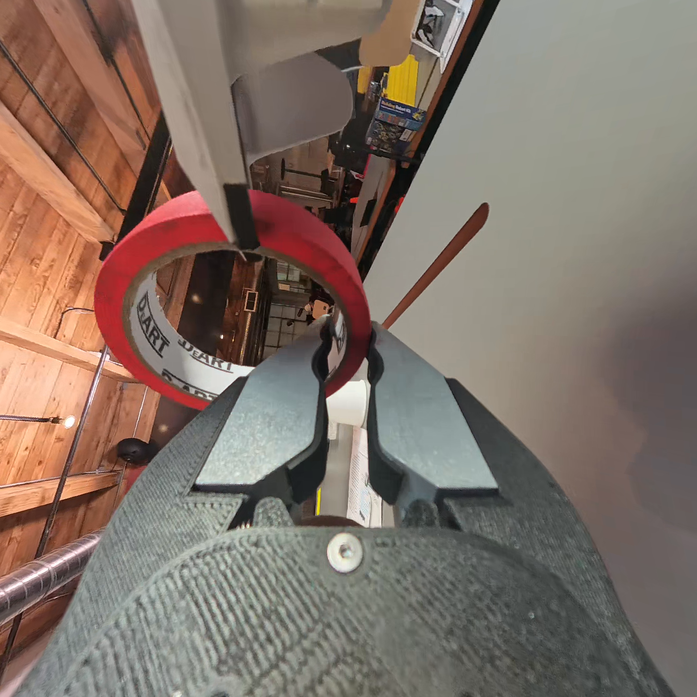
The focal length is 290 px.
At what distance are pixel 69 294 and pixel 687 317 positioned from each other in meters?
4.042

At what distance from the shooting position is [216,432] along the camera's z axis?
76 mm

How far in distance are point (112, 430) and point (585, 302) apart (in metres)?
4.979

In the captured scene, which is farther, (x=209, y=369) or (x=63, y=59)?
(x=63, y=59)

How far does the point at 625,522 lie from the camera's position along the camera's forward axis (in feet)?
0.356

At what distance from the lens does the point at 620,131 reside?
0.415ft

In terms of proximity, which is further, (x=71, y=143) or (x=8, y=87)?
(x=71, y=143)

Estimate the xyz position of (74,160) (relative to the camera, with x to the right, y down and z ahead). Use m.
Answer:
(-2.590, -1.777, 2.765)

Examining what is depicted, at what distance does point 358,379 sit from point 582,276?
1.565 feet

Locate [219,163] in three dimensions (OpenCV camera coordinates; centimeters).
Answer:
(-3.1, -4.4, 7.0)

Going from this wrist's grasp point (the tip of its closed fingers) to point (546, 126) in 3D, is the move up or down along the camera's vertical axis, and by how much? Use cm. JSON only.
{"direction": "up", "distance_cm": 11.3}

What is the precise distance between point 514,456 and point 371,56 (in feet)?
5.521

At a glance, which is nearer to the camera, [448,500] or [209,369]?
[448,500]

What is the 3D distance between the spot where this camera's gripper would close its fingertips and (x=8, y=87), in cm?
368.5

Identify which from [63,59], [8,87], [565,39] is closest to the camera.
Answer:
[565,39]

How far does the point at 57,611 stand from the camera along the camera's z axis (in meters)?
2.838

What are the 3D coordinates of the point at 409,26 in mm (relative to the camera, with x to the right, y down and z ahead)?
(241, -1269, 1152)

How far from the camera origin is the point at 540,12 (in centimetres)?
18.3

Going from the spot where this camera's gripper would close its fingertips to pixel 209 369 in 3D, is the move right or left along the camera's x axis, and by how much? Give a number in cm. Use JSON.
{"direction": "left", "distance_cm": 7.5}

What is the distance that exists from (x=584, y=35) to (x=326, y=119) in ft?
0.496

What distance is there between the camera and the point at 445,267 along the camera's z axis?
27.0cm

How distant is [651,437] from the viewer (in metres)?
0.104

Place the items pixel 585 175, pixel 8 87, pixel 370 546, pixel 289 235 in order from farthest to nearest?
pixel 8 87 → pixel 585 175 → pixel 289 235 → pixel 370 546

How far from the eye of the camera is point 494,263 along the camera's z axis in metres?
0.201

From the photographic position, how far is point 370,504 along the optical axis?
1.382 ft

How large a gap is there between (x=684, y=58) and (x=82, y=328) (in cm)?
423.1

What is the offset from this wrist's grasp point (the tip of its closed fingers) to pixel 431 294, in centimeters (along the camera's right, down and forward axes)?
(8.4, -4.0, 14.4)
